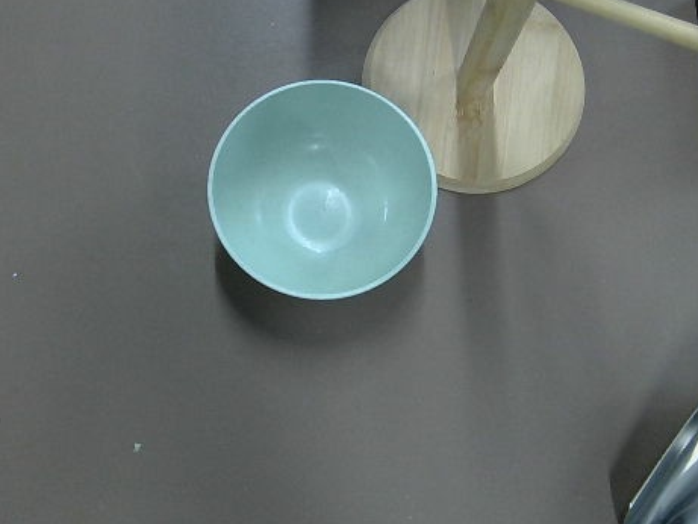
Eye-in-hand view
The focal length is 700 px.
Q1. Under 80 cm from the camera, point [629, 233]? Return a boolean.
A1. true

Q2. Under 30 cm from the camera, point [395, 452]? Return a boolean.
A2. false

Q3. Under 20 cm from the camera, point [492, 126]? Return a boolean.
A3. false

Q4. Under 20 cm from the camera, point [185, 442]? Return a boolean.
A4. false

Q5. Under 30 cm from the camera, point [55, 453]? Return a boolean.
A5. false

